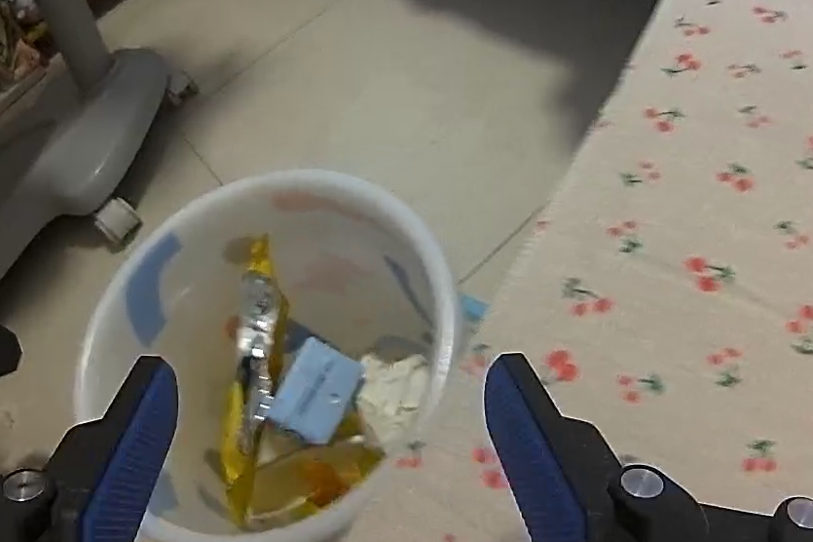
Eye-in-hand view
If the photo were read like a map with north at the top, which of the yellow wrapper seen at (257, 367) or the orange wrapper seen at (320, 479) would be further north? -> The yellow wrapper
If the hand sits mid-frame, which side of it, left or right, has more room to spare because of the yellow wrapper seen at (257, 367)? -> Right
